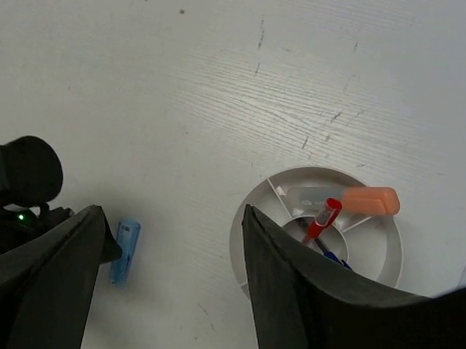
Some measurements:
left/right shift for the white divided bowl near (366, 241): right 0.184 m
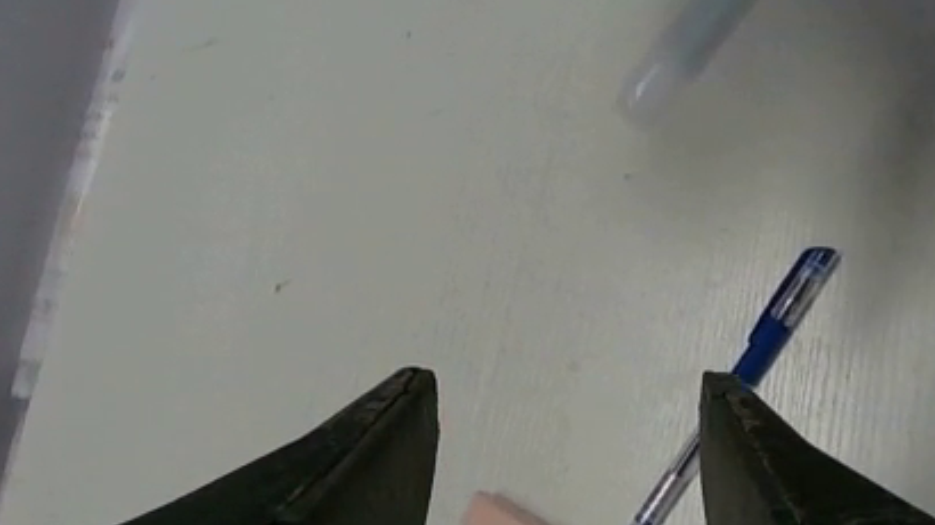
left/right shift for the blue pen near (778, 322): right 0.079 m
